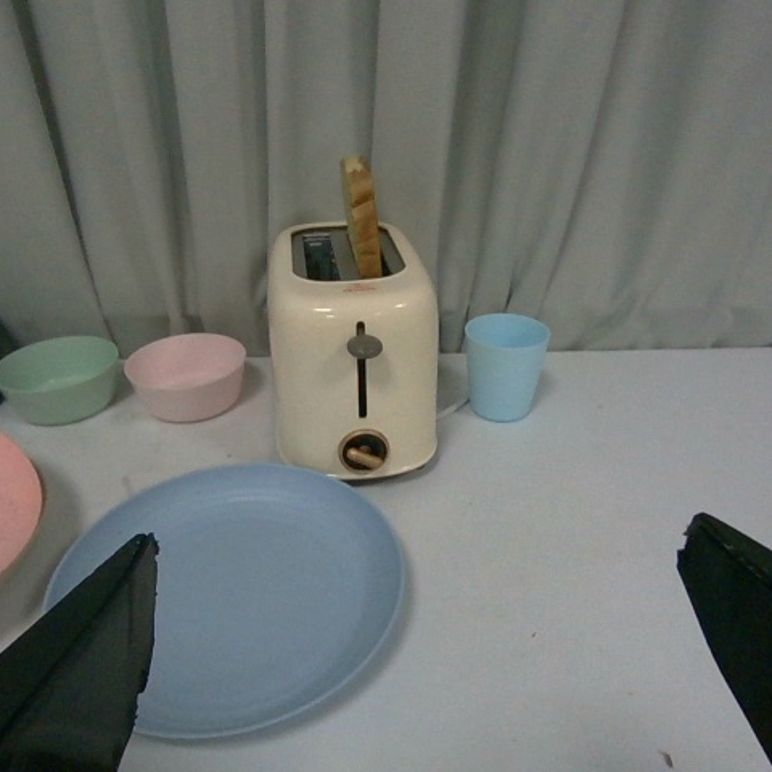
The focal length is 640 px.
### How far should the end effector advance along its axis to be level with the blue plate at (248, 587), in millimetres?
Roughly 231 mm.

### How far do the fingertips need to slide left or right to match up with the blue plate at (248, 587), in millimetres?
Best guess: 70 mm left.

